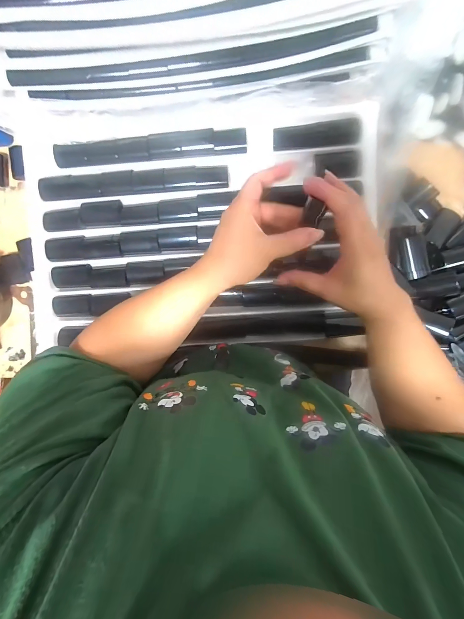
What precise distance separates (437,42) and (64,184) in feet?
1.62

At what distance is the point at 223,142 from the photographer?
39.1cm

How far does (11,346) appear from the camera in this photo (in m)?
0.45

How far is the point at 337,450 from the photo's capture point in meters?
0.23

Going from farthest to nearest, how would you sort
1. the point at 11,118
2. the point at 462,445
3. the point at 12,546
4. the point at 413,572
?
1. the point at 11,118
2. the point at 462,445
3. the point at 413,572
4. the point at 12,546

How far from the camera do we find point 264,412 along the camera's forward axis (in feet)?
0.82

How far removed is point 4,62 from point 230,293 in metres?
0.39

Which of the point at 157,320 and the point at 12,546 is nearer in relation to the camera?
the point at 12,546

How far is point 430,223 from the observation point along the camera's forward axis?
0.38 metres

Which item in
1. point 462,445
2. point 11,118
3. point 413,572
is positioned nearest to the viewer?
point 413,572

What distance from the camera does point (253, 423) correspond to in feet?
0.75

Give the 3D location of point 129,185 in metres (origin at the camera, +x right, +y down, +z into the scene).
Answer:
(-0.148, -0.180, 0.393)

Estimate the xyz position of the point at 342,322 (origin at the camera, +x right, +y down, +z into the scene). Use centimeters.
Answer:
(15.5, 1.8, 38.1)

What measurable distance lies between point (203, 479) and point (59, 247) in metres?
0.39

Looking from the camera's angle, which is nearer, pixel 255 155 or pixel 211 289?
pixel 211 289

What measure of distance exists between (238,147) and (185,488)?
0.41 meters

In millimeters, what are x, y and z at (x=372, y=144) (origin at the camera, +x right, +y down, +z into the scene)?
(193, -226, 373)

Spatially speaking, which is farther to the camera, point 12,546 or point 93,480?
point 93,480

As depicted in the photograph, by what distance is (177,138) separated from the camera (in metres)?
0.39

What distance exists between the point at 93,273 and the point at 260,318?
10.42 inches

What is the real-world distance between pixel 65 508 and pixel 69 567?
0.085ft

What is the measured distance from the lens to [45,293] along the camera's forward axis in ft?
1.39

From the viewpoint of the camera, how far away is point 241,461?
197 millimetres
